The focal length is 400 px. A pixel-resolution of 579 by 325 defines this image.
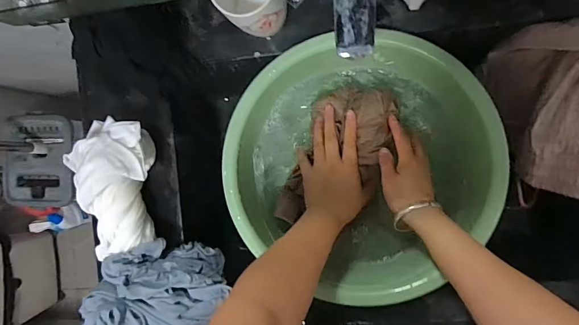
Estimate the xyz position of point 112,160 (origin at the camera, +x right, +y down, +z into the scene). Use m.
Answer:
(-0.220, -0.002, 0.494)

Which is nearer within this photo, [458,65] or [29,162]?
[458,65]

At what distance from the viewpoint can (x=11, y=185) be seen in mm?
1052

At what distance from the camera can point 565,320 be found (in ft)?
1.084

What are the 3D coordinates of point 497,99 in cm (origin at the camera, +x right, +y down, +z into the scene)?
(29.6, -8.9, 56.1)

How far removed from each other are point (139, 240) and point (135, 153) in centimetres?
11.5

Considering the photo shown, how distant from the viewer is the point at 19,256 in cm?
135.3

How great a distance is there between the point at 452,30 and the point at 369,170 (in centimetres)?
20.9

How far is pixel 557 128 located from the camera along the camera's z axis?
46.6 cm

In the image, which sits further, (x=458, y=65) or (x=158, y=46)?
(x=158, y=46)

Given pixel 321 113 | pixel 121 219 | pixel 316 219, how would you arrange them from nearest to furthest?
1. pixel 316 219
2. pixel 121 219
3. pixel 321 113

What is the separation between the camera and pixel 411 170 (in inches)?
19.90

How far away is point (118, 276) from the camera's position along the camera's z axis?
48.9 cm

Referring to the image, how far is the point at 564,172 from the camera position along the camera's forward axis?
0.485 meters

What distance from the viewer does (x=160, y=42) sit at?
52.4 cm

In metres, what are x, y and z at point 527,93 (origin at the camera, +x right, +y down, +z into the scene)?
(0.319, -0.093, 0.531)

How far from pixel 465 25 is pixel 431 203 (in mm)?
226

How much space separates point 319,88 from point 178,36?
0.213 meters

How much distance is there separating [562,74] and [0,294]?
1.584 meters

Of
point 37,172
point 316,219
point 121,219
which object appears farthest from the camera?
point 37,172

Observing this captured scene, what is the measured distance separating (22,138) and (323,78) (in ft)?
2.842

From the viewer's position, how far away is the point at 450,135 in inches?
20.78

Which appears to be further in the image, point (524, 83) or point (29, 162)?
point (29, 162)
